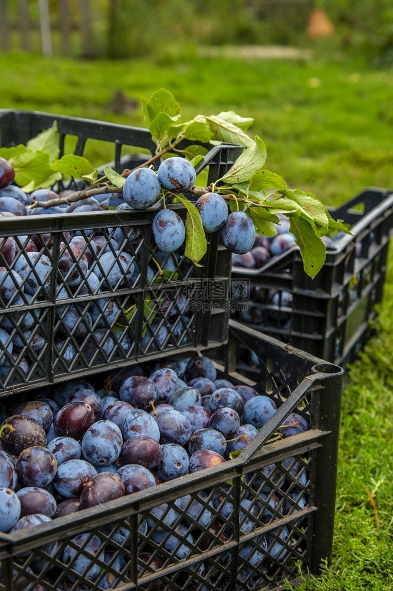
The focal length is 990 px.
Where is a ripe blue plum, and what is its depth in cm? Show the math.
Location: (84, 557)
Endpoints: (75, 580), (88, 533)
Apparent size = √((88 - 75)² + (580 - 533)²) = 49 px
True size ≈ 4.1 cm
Distance from the camera = focal length · true size / apparent size = 990 · 4.1 / 49 = 82.8 cm
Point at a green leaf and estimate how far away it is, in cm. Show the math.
Location: (193, 232)
Endpoints: (182, 195), (199, 266)
Apparent size = √((199 - 182)² + (266 - 195)²) = 73 px
True size ≈ 6.9 cm
Distance from the camera = focal length · true size / apparent size = 990 · 6.9 / 73 = 93.6 cm
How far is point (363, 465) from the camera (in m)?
1.230
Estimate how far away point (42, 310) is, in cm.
90.0
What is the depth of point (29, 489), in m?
0.859
